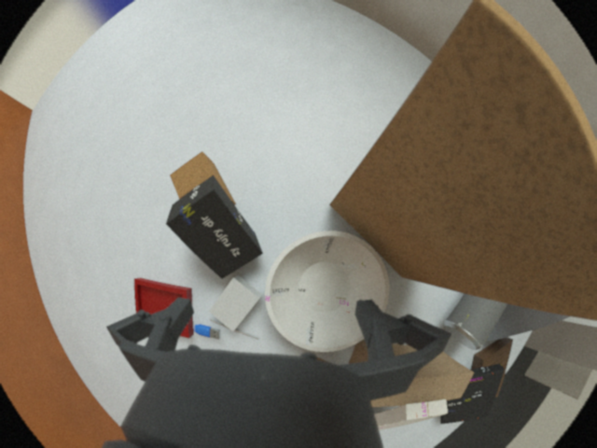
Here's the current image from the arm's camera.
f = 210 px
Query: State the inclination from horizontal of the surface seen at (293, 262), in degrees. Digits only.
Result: 53
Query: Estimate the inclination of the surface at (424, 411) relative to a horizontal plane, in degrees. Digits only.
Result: 51
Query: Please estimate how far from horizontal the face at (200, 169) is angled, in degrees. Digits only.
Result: 0
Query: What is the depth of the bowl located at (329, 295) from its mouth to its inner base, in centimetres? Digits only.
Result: 3.6
